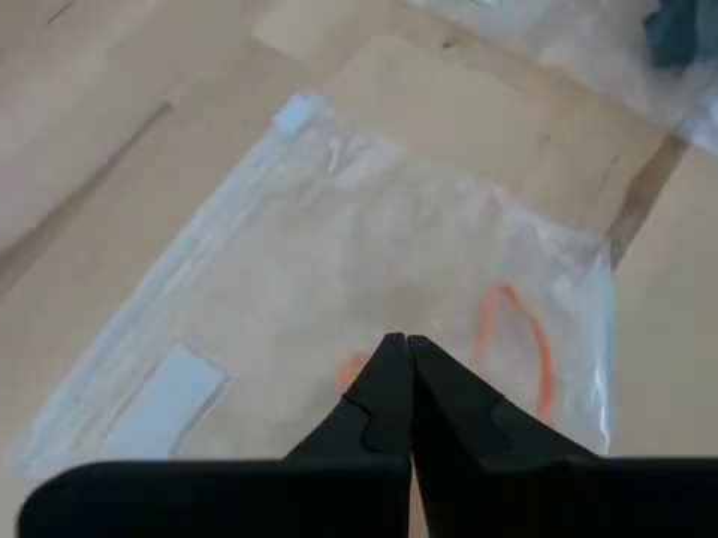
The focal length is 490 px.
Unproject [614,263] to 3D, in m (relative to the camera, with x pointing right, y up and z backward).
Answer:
(0.093, 0.002, -0.176)

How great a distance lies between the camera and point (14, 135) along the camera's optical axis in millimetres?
192

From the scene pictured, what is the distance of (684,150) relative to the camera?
192mm

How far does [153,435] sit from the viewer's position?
15.4 cm

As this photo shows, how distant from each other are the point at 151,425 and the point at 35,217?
91 millimetres

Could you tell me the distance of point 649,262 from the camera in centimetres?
17.6

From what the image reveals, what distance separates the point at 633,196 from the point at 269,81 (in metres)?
0.152

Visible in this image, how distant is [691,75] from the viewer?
0.205 m

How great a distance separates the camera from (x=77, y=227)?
17.9 cm

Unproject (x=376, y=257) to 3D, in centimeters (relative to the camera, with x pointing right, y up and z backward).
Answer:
(0.6, 0.4, -17.6)

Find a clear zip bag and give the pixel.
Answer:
(331, 301)

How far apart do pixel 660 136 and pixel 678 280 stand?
0.062 metres

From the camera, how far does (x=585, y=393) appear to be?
6.30 inches

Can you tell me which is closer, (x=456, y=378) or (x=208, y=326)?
(x=456, y=378)

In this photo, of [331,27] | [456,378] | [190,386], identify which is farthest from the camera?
[331,27]

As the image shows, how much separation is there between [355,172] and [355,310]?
0.055 meters

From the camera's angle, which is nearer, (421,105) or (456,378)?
(456,378)

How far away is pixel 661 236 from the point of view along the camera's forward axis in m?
0.180
